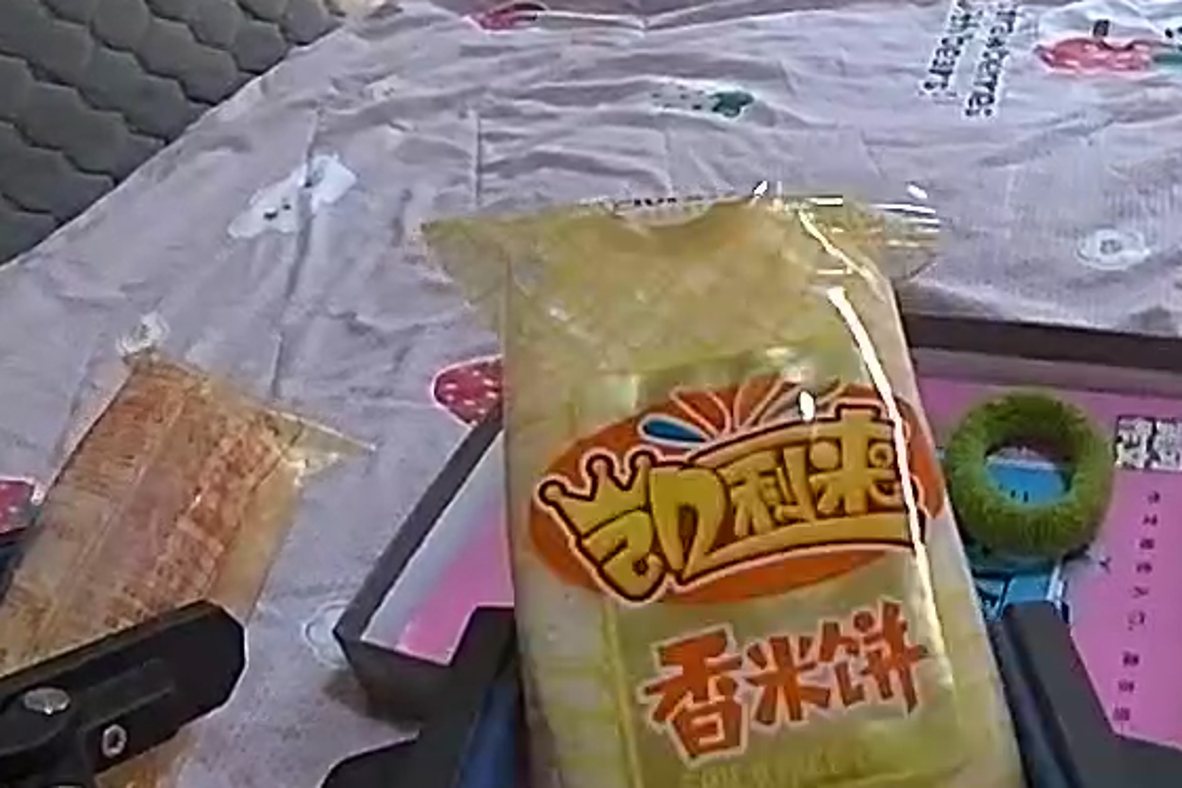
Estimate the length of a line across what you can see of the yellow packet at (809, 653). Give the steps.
Real size ≈ 3.8 cm
Edge pixels: (523, 676), (985, 639)
Size in the image = sqrt((985 - 523)^2 + (676 - 639)^2) = 463 px
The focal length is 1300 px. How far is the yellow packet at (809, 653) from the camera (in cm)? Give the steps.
Distance = focal length * real size / size in the image = 1300 * 3.8 / 463 = 10.7 cm
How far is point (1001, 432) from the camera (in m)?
0.510
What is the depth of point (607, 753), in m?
0.098
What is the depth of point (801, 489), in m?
0.108
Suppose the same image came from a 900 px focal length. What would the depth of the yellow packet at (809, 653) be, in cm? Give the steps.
Distance = focal length * real size / size in the image = 900 * 3.8 / 463 = 7.4 cm
